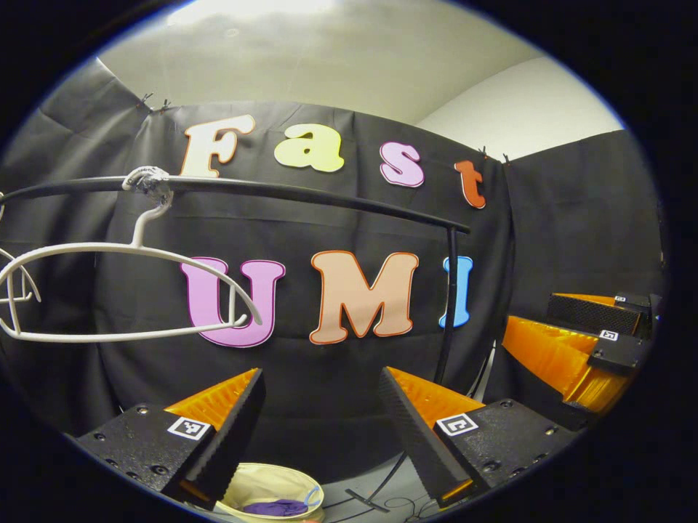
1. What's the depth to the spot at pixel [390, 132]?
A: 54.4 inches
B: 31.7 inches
B
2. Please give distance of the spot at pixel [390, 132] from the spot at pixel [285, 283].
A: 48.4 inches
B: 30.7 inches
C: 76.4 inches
B
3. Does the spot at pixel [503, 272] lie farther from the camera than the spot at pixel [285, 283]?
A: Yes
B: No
A
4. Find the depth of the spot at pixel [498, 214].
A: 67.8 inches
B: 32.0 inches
B
